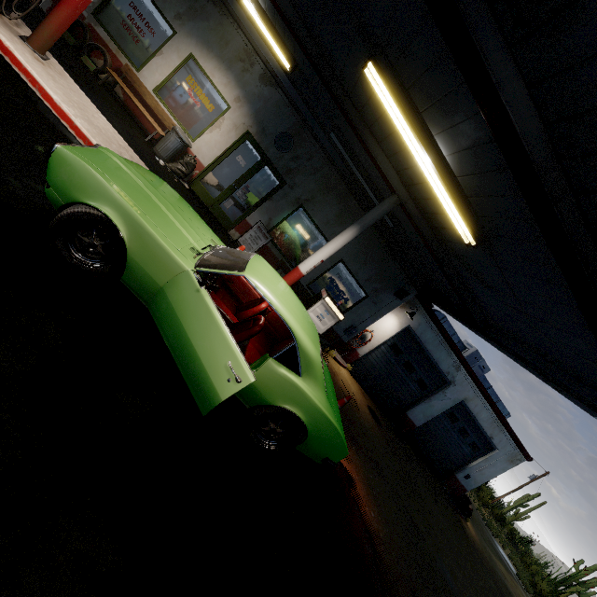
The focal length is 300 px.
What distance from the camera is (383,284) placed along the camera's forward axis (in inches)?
422

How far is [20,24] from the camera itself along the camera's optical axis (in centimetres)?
566

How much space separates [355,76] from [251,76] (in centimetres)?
542

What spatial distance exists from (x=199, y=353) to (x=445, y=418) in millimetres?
14229

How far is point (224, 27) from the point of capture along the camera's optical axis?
27.5ft

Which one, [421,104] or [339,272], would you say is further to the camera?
[339,272]

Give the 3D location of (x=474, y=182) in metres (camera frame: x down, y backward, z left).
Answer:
(-1.49, -3.84, -2.26)

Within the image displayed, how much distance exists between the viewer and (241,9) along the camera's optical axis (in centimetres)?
811

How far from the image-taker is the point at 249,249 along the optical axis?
9.81 m

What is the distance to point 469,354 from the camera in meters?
13.7

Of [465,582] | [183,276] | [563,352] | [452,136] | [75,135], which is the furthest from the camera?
[465,582]

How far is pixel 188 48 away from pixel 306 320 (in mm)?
9171

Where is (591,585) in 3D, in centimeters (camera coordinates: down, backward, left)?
(2722, -2833, -2784)

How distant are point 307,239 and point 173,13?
23.7 ft

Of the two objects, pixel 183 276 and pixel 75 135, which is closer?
pixel 183 276

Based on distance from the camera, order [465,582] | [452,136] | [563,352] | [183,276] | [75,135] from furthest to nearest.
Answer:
[465,582] → [75,135] → [563,352] → [452,136] → [183,276]

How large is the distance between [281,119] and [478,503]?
41.7 metres

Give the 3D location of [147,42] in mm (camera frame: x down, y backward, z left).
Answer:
(-7291, -8500, 4290)

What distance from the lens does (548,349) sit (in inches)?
200

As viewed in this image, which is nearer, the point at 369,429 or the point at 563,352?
the point at 563,352

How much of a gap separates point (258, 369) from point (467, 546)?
46.6 feet

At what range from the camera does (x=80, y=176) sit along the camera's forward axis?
294 centimetres

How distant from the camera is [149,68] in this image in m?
8.64
